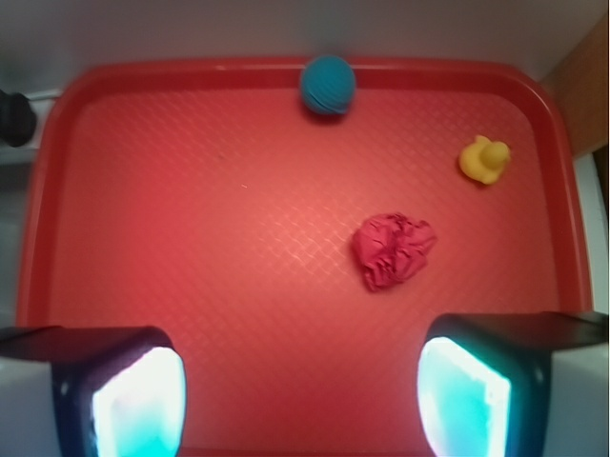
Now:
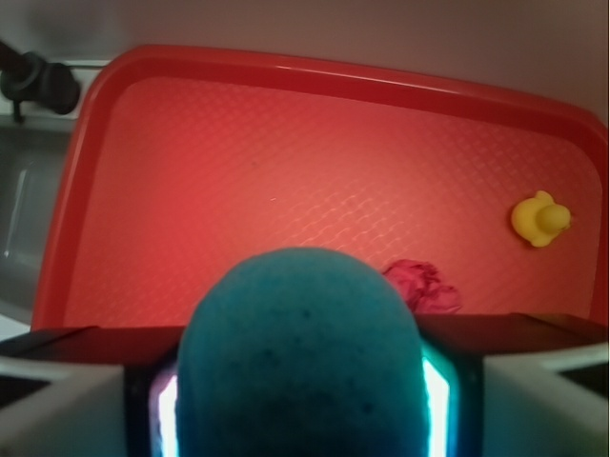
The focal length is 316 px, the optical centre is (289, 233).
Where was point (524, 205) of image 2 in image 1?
[468, 150]
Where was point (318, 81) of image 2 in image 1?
[267, 76]
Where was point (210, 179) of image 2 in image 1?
[180, 179]
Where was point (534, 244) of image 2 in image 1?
[484, 182]
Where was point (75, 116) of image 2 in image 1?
[34, 145]
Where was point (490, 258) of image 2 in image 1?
[450, 203]
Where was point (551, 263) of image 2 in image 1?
[504, 197]
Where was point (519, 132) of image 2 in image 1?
[449, 93]
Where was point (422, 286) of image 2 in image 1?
[397, 228]
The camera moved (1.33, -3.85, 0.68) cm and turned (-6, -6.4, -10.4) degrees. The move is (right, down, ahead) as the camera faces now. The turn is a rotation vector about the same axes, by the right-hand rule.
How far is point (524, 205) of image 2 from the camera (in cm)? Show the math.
In image 1: (468, 150)
Lens distortion: too large to triangulate
Depth ≈ 19.8 cm
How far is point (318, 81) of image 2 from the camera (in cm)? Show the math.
In image 1: (267, 76)
Lens distortion: small
Corrected for the turn = (267, 76) rotated by (6, 6.4, 10.4) degrees = (336, 34)
Shift in y = 34 - 81 = -47 px
Pixels from centre = 34 - 233 = -199 px
Depth = (focal length × move down - pixels from centre × move ahead) / shift = (316 × (-3.85) - (-199) × 0.68) / (-47) = (-1216.6 - (-135.32)) / (-47) = -1081.28 / (-47) = 23.0 cm
